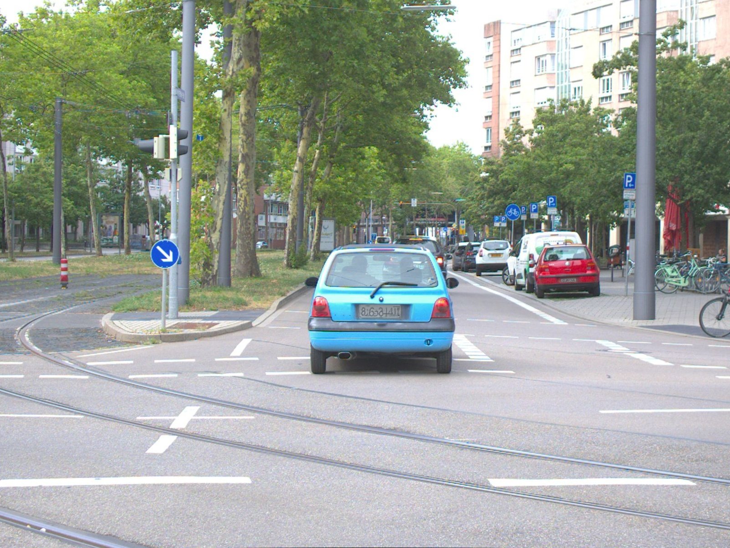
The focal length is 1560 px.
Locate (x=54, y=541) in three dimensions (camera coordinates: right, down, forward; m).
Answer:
(-1.63, 1.40, 8.20)

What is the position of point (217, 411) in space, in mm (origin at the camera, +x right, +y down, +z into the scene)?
(-1351, 1249, 14356)

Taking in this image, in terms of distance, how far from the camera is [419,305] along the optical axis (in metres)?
16.2

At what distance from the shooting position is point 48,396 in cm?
1526

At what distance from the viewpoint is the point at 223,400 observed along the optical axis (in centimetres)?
1521

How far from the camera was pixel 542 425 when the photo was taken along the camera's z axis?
13.2m

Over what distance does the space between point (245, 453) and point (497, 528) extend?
136 inches

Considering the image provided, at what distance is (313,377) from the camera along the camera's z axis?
17.1m

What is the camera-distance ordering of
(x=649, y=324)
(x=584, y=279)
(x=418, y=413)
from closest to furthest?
(x=418, y=413), (x=649, y=324), (x=584, y=279)

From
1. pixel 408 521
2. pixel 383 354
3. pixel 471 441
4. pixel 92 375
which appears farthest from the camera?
pixel 92 375

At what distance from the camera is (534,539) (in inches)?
323

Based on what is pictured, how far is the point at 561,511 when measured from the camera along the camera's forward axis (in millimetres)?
9317

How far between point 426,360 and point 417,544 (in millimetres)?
8249

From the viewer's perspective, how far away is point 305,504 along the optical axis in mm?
9135

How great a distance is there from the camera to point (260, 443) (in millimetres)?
12075

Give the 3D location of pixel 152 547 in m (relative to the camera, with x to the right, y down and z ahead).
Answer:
(-1.09, 1.39, 8.02)

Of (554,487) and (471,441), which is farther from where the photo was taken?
(471,441)

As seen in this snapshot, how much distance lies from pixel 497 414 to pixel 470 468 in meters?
3.02

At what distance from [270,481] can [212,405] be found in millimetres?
4900

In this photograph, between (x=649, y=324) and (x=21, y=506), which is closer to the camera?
(x=21, y=506)

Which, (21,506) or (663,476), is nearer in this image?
(21,506)

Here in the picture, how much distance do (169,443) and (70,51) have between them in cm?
6605

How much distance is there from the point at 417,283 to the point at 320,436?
16.0ft
